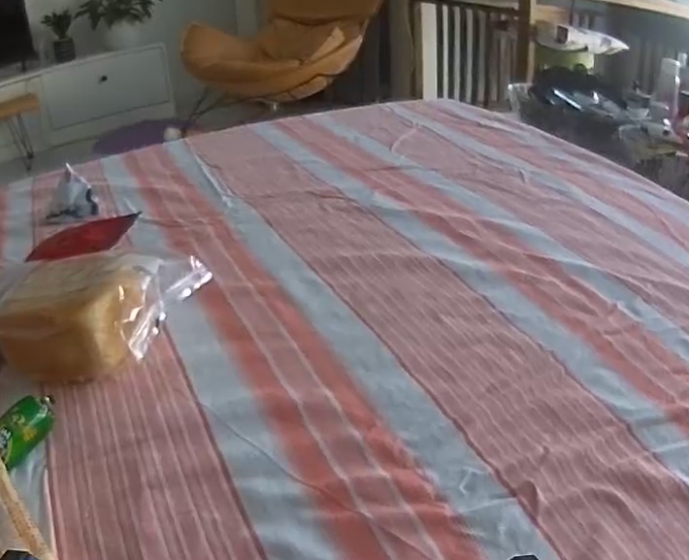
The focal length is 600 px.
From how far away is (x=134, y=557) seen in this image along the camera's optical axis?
21.2 centimetres

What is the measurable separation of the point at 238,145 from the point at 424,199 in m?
0.26

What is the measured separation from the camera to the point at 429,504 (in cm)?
23.9

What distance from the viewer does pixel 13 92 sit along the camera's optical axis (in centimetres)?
241.3

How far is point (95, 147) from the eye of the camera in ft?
8.17

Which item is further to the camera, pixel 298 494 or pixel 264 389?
pixel 264 389

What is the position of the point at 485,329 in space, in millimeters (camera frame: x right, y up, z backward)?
(84, -27, -351)

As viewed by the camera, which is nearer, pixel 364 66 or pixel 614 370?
pixel 614 370

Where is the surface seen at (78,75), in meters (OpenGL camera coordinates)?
(-1.211, 1.026, -2.546)

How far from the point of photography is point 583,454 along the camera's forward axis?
0.858ft

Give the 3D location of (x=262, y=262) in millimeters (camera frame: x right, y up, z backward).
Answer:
(-58, 13, -427)

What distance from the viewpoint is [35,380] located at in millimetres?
310

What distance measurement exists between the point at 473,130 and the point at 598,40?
5.036ft

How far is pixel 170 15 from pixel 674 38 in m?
2.54

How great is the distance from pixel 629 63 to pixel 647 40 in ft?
0.58

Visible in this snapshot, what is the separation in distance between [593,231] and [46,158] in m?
2.58

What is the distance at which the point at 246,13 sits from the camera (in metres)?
2.75

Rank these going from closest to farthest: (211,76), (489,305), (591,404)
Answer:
(591,404)
(489,305)
(211,76)

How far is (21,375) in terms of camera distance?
1.041 ft

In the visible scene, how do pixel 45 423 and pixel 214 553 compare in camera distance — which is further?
pixel 45 423

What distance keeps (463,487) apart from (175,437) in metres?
0.14

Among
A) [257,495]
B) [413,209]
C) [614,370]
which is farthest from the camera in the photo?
[413,209]

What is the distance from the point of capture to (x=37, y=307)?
0.30 m
